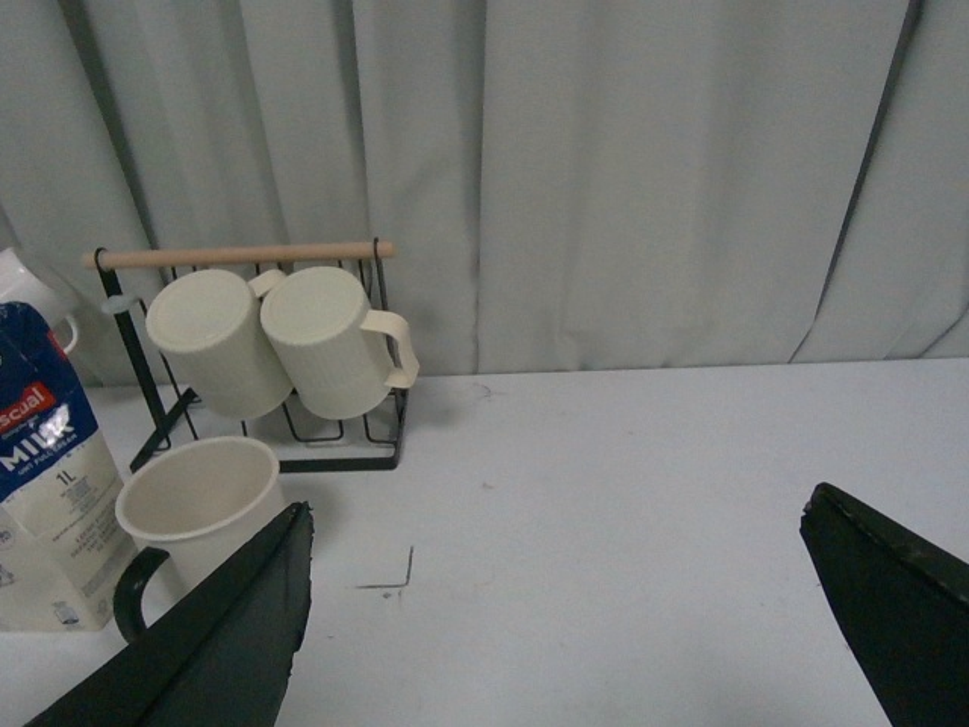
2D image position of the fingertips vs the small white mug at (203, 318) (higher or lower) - lower
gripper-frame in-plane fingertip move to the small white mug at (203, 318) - 20 cm to the left and 11 cm down
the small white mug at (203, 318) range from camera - 42 cm
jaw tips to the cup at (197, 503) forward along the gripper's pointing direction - 24 cm
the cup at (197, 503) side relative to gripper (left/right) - left
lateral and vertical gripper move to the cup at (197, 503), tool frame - 21 cm to the left and 22 cm down
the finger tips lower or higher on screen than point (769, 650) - higher
